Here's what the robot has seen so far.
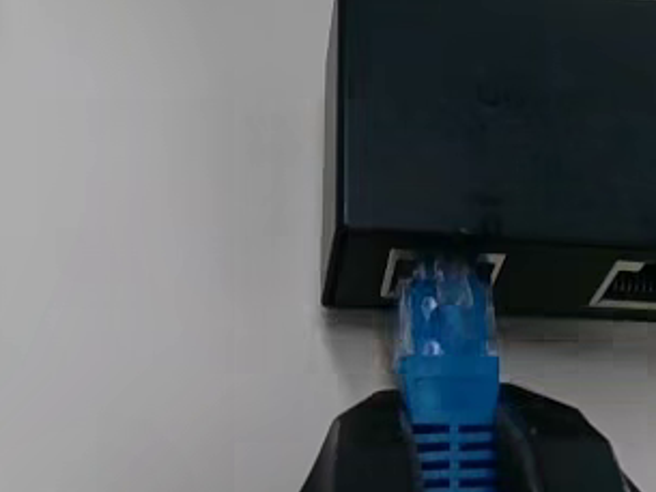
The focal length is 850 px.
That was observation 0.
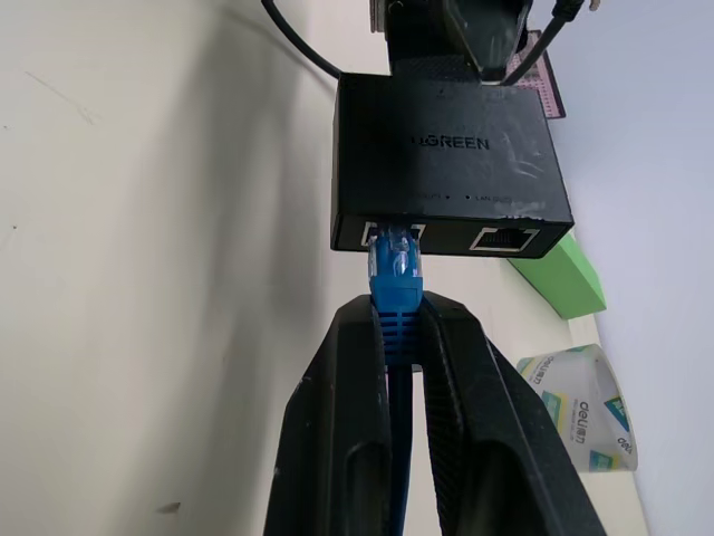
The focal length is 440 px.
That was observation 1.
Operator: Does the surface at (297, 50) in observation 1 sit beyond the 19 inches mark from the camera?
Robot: no
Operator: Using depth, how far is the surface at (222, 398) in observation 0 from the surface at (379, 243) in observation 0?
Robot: approximately 1.1 inches
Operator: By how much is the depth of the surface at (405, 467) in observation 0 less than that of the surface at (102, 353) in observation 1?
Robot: 1.6 inches
